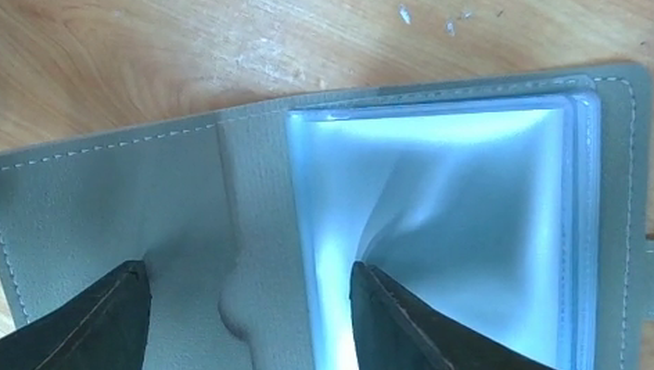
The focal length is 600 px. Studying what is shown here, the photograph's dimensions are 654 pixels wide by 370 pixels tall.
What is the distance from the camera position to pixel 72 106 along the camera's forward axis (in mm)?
168

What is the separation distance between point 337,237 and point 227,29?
0.200ft

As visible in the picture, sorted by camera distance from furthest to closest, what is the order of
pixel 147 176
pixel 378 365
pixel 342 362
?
pixel 342 362 > pixel 147 176 > pixel 378 365

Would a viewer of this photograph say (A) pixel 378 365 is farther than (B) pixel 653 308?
No

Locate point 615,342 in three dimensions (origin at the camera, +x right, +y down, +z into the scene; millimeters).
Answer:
(69, 38, 150)

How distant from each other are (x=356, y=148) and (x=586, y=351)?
74 millimetres

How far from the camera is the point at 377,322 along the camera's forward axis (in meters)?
0.119

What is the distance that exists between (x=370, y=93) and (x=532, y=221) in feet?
0.159

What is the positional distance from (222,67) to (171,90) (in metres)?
0.017

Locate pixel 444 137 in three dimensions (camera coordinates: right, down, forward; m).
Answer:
(0.026, -0.011, 0.143)

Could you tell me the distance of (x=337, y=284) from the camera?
0.160 metres

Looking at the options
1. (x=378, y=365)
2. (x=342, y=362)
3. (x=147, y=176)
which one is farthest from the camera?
(x=342, y=362)

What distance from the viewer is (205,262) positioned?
0.152m

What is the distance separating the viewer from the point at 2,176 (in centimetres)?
13.1

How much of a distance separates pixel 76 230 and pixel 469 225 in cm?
9.5

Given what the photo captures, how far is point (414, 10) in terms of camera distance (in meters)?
0.144

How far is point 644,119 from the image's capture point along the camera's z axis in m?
0.142

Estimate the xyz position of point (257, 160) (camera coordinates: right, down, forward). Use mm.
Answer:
(-18, -6, 151)

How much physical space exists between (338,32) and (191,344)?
8.9 cm

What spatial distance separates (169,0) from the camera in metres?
0.154

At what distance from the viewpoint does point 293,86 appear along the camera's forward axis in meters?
0.155

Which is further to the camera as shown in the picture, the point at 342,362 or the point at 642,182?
the point at 342,362

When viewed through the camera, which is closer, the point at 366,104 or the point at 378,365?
the point at 378,365
